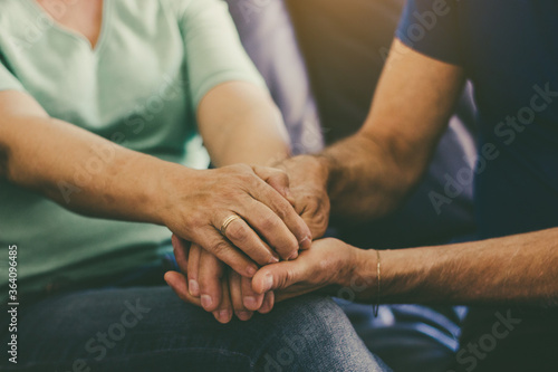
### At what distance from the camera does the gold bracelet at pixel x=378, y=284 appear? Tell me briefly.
The range from the camera to the gold bracelet at pixel x=378, y=284 is 70.7 cm.

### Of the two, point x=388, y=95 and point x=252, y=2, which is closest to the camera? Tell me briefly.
Between point x=388, y=95 and point x=252, y=2, the one closer to the camera is point x=388, y=95.

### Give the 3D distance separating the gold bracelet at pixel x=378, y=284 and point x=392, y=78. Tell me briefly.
The real-world distance between the gold bracelet at pixel x=378, y=284 and point x=392, y=78 is approximately 26.1 cm.

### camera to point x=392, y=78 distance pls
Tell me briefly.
Point x=392, y=78 appears at a camera distance of 85.9 cm.

